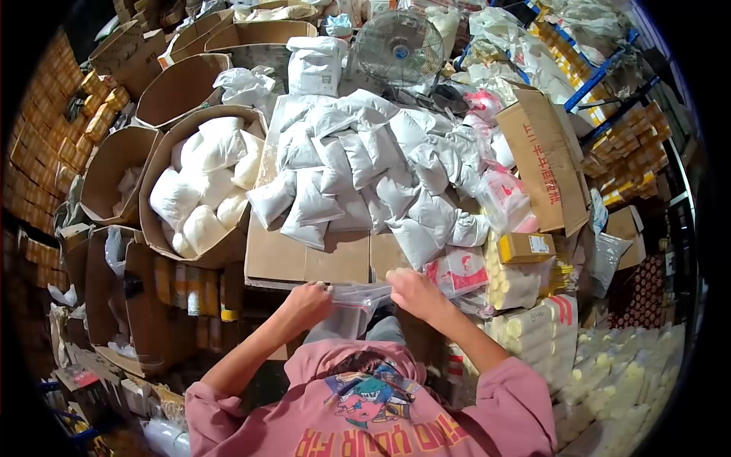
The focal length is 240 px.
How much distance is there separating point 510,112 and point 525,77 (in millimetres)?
852

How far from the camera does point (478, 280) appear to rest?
890 mm

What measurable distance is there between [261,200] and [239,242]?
0.720 feet

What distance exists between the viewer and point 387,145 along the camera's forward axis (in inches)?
34.31

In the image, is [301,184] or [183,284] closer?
[301,184]

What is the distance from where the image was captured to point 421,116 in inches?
37.17

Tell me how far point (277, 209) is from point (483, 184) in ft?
2.69

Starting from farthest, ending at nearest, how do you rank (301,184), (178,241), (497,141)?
(497,141) > (178,241) > (301,184)

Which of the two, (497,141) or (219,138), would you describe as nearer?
(219,138)

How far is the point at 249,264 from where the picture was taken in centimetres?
78.9

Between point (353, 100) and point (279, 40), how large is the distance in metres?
1.58

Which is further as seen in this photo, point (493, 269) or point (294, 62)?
point (294, 62)

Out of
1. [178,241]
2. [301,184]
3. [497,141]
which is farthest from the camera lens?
[497,141]

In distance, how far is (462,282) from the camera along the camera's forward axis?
889 millimetres

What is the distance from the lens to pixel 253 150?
3.270ft

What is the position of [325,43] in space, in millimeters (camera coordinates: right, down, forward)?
(-134, -793, 788)

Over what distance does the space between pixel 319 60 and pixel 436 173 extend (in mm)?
740

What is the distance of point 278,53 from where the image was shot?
1.24 meters

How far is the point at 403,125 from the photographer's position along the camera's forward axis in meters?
0.90

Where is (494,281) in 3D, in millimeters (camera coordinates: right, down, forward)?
(591, 239, 855)

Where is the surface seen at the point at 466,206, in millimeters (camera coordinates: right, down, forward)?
(495, -85, 969)

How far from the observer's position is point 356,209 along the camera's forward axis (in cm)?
85.6

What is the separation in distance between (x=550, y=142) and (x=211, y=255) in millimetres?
1401
